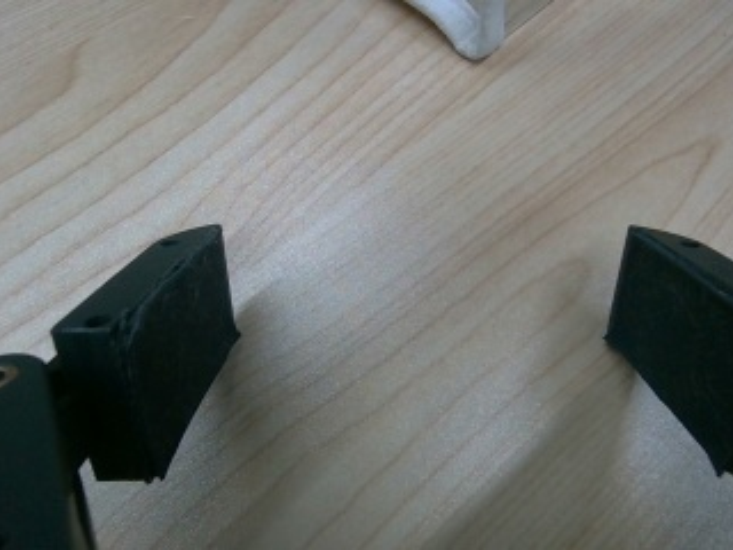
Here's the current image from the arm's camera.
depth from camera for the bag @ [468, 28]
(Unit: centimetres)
13.2 centimeters

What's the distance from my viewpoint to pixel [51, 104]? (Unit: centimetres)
13.1 centimeters

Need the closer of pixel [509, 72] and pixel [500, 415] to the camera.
pixel [500, 415]

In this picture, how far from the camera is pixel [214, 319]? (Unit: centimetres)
8.9 centimeters

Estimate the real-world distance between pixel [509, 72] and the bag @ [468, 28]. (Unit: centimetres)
1.6 centimeters

